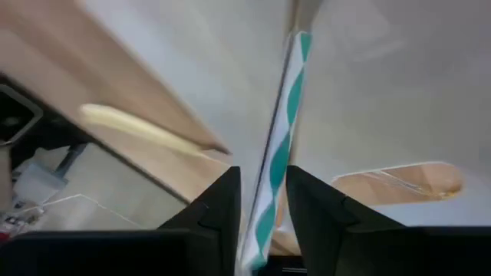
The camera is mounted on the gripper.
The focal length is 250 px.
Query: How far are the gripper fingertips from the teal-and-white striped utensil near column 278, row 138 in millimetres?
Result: 19 millimeters
